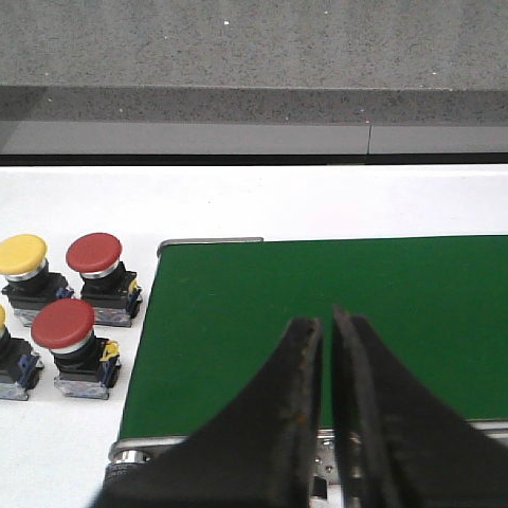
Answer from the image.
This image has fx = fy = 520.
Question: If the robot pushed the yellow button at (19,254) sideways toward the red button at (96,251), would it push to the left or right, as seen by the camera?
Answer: right

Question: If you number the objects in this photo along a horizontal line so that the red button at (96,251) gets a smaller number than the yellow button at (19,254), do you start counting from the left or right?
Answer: right

